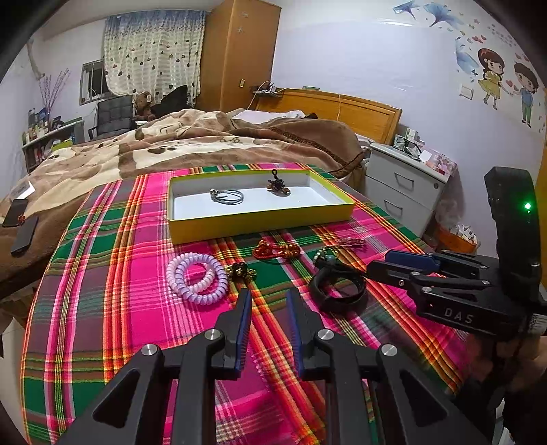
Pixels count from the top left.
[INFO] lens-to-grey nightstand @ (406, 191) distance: 79.0cm.
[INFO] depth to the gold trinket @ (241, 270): 20.7cm.
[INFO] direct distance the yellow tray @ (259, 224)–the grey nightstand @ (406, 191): 83.9cm.
